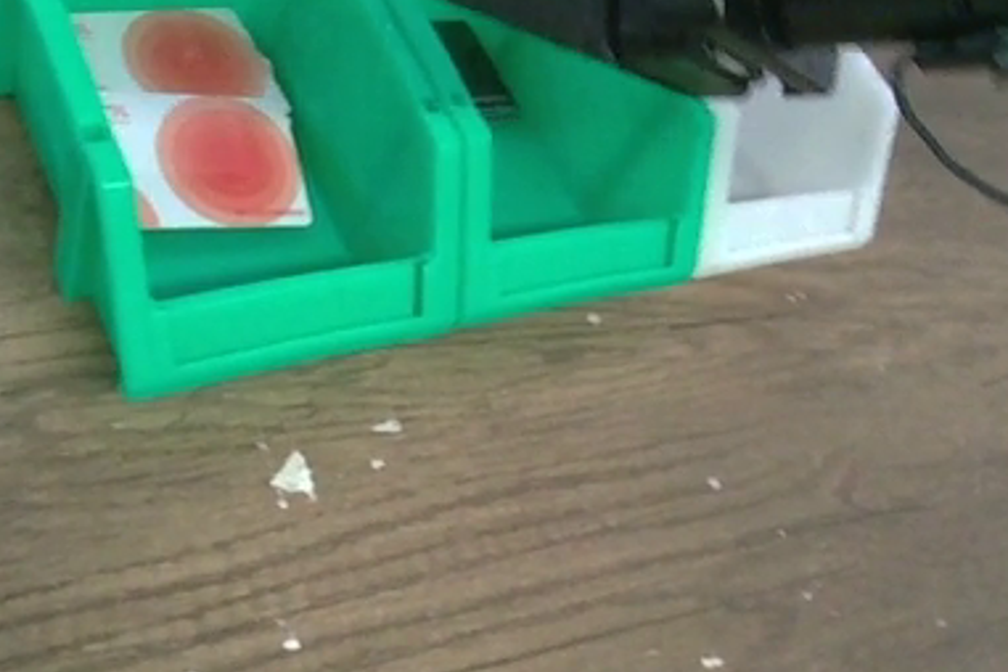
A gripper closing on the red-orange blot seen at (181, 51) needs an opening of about 5.2 cm.
